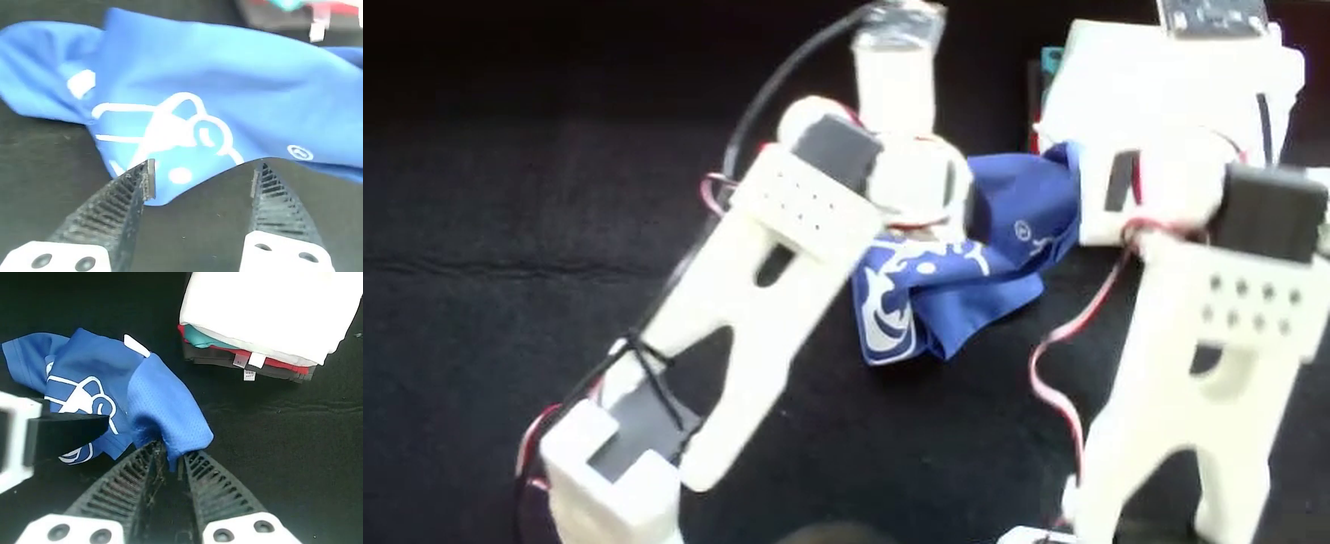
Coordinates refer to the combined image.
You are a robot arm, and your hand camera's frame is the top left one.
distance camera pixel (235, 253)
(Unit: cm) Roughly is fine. Looks like 24cm.
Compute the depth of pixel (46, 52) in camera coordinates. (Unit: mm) Somewhere near 200mm.
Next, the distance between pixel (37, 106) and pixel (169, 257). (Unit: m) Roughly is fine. About 0.17m.
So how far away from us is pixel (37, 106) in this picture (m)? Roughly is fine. It's roughly 0.20m from the lens.
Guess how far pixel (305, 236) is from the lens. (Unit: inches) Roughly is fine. Somewhere near 3in.
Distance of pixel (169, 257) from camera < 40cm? Yes.
